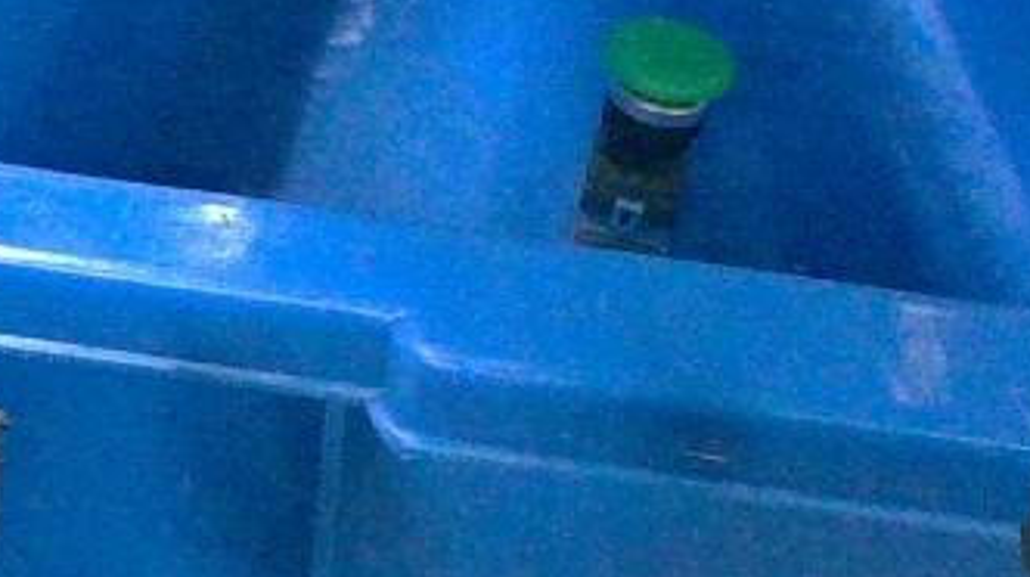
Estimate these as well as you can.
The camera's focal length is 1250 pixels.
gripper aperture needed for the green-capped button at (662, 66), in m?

Around 0.038 m.

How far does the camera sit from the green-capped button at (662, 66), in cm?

Around 35.9 cm.

